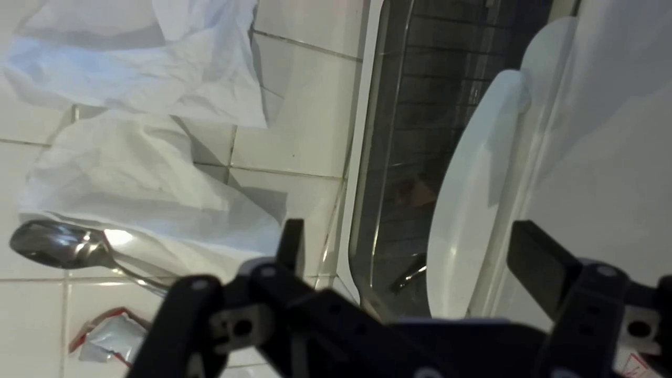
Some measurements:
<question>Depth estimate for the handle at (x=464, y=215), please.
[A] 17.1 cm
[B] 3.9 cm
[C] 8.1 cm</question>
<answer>[A] 17.1 cm</answer>
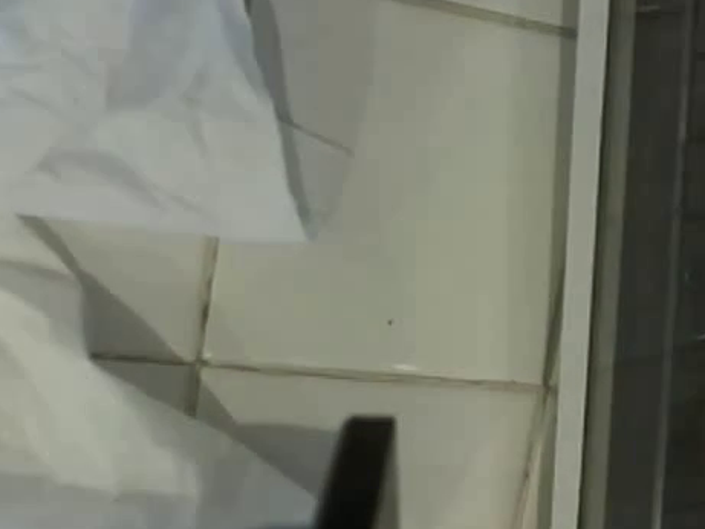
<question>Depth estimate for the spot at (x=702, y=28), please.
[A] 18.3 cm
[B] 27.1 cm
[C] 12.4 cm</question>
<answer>[B] 27.1 cm</answer>
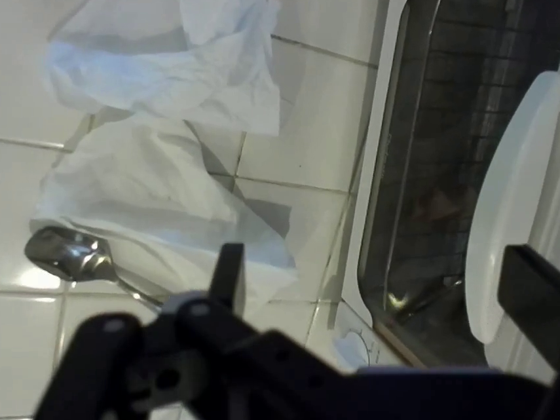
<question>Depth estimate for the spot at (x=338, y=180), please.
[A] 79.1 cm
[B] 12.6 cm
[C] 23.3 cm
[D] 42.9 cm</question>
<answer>[D] 42.9 cm</answer>
